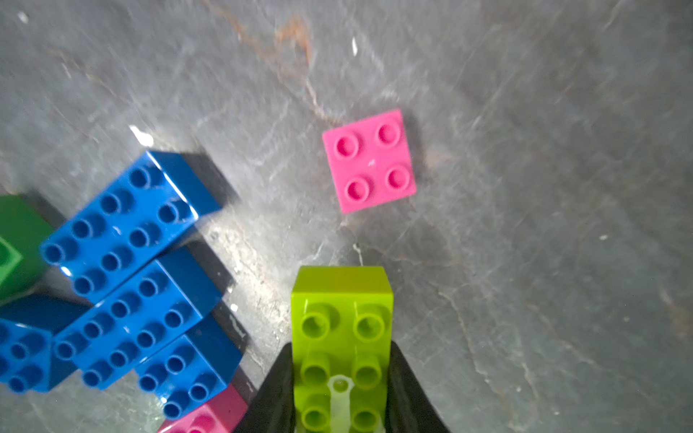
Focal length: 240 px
Does the pink brick near <366, 148> measure wider than 20 mm across?
Yes.

What's the range from the camera to the pink brick near <366, 148>? Tell me briefly.
Around 96 mm.

